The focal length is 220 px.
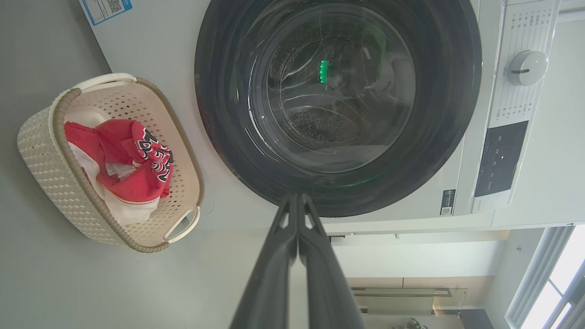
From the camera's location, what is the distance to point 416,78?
360 mm

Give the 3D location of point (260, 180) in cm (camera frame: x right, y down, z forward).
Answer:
(-6.6, 3.9, 45.3)

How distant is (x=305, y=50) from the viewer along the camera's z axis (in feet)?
1.341

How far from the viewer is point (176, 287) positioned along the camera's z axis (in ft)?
1.866

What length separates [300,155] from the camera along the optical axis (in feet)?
1.544

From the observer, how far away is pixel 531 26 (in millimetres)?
280

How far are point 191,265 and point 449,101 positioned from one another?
2.352 ft

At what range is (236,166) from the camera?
44.4 centimetres

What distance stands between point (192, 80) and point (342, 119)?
11.66 inches

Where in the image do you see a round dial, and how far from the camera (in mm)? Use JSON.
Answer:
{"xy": [528, 68], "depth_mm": 298}

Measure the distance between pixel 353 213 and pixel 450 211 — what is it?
0.613 ft

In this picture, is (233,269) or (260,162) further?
(233,269)

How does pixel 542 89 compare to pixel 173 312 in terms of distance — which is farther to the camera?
pixel 173 312

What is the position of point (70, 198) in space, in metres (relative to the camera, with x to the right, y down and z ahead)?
(-0.315, 0.053, 0.305)

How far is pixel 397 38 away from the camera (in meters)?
0.355

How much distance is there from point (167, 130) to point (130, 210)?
16.6cm

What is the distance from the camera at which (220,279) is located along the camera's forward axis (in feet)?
2.506

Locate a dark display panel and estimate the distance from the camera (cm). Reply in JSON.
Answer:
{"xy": [498, 160], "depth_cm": 37.3}

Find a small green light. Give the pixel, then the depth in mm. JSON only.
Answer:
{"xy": [324, 71], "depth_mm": 421}

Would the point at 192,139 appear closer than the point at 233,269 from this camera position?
Yes
